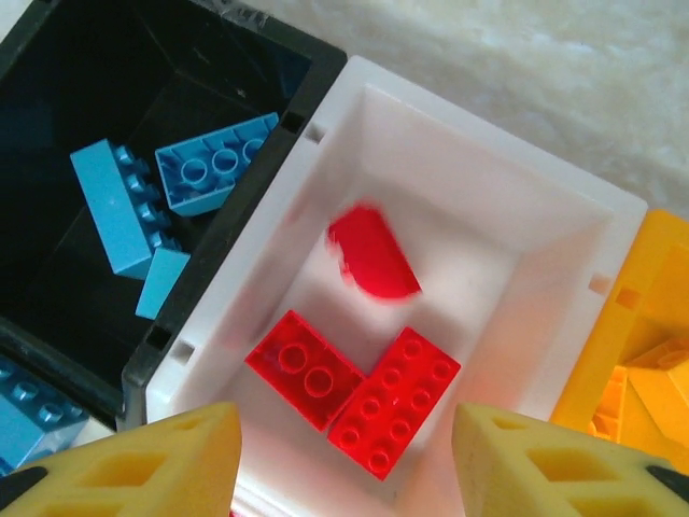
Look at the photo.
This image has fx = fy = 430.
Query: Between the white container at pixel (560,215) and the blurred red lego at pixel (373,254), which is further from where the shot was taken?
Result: The blurred red lego.
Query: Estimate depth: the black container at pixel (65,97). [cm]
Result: 19 centimetres.
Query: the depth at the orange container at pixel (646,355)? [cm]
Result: 21 centimetres.
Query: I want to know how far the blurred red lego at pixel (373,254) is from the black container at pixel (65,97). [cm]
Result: 16 centimetres.
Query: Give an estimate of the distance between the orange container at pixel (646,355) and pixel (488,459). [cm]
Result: 18 centimetres.
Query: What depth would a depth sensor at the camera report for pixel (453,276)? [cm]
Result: 22 centimetres.
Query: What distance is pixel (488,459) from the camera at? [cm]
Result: 7 centimetres.
